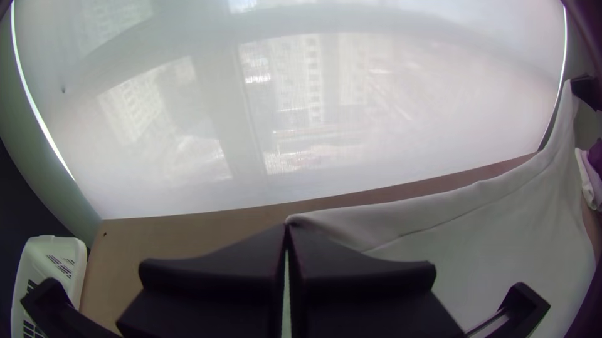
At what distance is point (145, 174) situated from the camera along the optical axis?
45.1 centimetres

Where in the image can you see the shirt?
[501, 231]

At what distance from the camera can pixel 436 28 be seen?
0.268m

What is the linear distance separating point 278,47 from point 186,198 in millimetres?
416

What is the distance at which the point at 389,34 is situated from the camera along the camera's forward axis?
0.953 ft

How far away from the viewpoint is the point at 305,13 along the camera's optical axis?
26.7cm

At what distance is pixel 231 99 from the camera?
1.182ft

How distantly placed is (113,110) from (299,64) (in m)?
0.382

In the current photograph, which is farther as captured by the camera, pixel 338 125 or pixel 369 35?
pixel 338 125

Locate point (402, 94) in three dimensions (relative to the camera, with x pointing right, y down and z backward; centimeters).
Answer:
(23.8, -16.1, -37.4)

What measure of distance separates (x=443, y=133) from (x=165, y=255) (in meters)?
0.622

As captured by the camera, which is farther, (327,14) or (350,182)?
(350,182)

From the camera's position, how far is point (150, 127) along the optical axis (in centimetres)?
37.1

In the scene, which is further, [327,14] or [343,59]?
[343,59]

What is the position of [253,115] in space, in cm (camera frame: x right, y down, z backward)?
(-6.0, -10.7, -38.8)

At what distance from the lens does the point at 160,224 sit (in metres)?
0.220

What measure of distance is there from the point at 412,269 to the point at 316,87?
36.8cm

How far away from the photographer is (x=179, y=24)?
250mm
